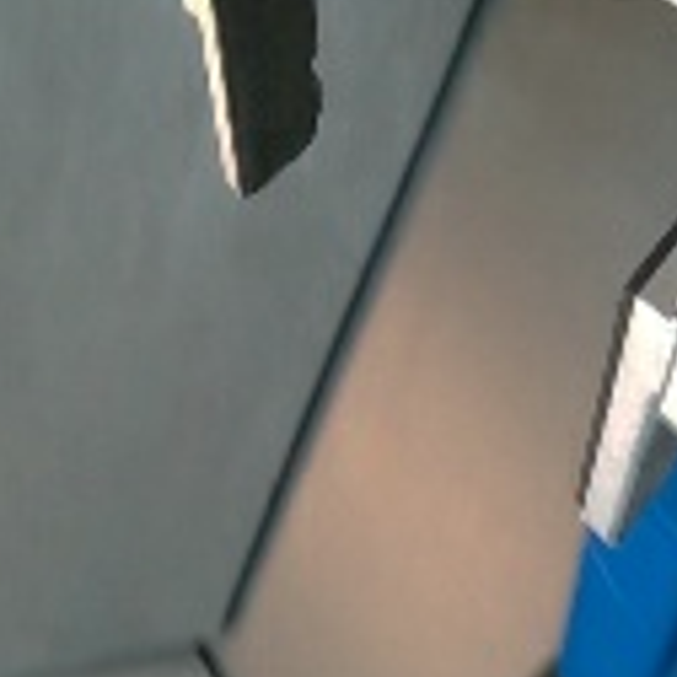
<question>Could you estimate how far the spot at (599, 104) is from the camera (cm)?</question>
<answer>Approx. 30.6 centimetres</answer>
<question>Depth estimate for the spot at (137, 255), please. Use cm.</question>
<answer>Approx. 37.4 centimetres</answer>
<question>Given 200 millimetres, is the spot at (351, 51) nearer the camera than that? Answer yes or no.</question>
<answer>No</answer>
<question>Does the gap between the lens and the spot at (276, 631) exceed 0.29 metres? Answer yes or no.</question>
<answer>Yes</answer>
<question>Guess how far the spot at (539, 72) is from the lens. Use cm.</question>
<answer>Approx. 32.3 centimetres</answer>
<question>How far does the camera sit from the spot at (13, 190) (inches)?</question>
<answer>Approx. 14.6 inches</answer>
